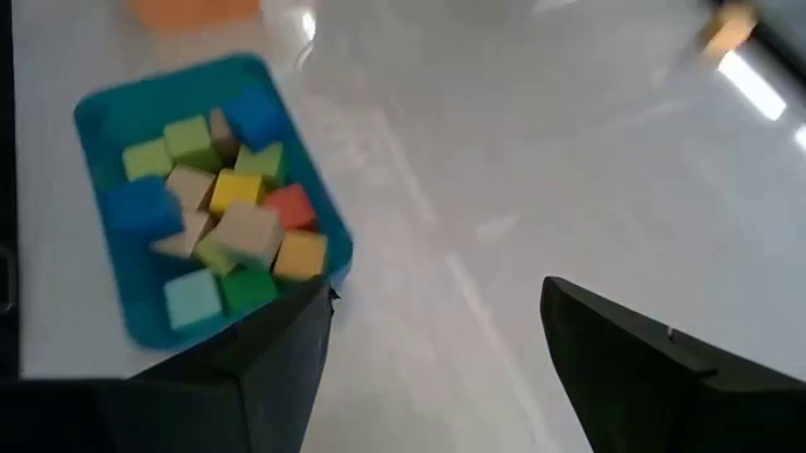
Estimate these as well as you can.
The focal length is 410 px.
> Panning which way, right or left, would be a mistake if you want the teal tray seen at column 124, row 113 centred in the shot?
right
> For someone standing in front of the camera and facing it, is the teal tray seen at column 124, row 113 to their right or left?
right
